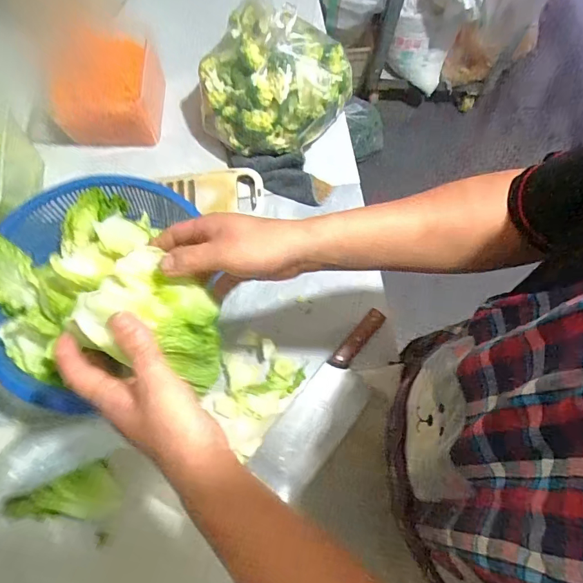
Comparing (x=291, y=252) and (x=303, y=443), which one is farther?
(x=303, y=443)

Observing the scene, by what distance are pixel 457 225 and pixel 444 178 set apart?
6.644ft

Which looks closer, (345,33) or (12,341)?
(12,341)

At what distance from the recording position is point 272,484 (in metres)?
0.602

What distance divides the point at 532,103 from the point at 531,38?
0.559m

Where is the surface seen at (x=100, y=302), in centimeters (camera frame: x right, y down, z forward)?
(-17.8, 1.0, 39.1)

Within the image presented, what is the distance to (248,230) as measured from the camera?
1.288 ft

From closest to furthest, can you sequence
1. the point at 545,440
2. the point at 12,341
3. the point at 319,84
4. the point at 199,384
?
1. the point at 545,440
2. the point at 199,384
3. the point at 12,341
4. the point at 319,84

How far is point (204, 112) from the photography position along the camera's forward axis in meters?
0.757

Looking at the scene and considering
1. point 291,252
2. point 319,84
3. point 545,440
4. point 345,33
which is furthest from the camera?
point 345,33

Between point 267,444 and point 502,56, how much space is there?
179.6cm

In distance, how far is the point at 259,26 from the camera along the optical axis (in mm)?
693

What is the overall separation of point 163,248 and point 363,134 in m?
1.540

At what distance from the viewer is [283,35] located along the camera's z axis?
26.54 inches

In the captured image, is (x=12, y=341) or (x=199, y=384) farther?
(x=12, y=341)

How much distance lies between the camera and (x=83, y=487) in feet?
1.893

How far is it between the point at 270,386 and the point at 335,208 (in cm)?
34.6

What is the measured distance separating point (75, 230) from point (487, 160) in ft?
7.483

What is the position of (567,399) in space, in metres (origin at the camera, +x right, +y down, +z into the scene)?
(0.164, 0.064, 0.244)

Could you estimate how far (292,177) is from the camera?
2.512 ft

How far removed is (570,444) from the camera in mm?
244

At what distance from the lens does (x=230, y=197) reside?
75.9 centimetres

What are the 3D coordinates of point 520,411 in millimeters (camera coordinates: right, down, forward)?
(153, 81, 275)
